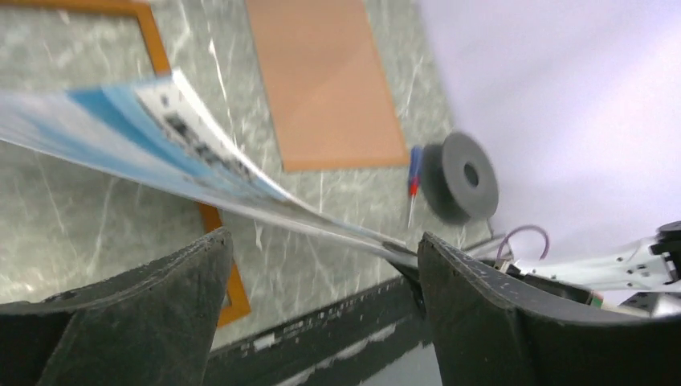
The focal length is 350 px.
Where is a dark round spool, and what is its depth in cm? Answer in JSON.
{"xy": [459, 188], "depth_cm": 70.2}
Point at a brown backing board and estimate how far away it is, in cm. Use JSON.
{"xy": [336, 124], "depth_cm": 63.4}
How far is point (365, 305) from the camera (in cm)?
56.0
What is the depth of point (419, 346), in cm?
59.9
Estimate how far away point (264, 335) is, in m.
0.452
